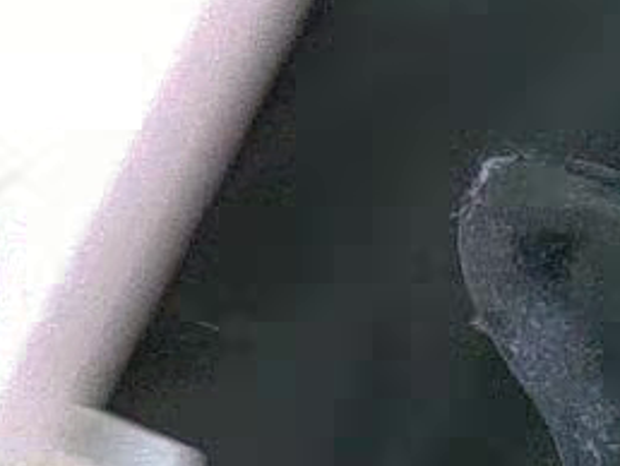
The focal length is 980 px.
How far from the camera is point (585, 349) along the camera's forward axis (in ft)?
0.280

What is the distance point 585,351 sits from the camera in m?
0.085

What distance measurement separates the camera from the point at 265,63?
0.207 metres

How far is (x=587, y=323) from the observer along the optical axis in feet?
0.278
